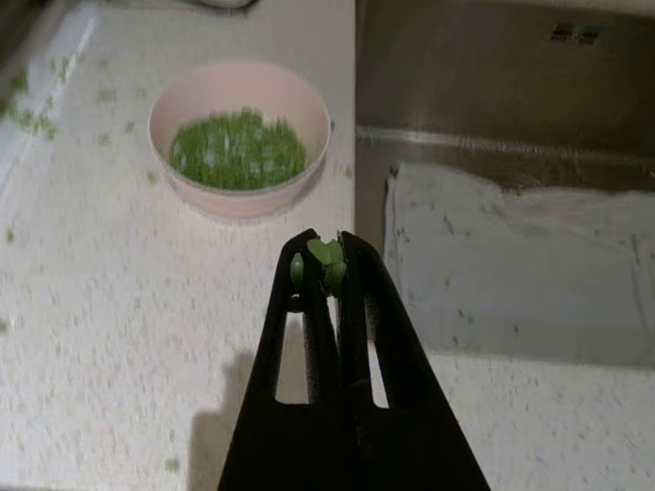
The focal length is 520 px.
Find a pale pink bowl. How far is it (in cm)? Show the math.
Location: (226, 87)
Edges: (158, 161), (328, 115)
Apparent span = sqrt((328 - 158)^2 + (161 - 115)^2) = 176 px
Actual span ≈ 11.6 cm
Depth = focal length * actual span / apparent span = 520 * 11.6 / 176 = 34.3 cm
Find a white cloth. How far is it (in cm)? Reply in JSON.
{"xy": [545, 275], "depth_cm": 56.0}
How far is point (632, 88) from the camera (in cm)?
56.9
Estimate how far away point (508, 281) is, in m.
0.55
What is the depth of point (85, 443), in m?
0.27
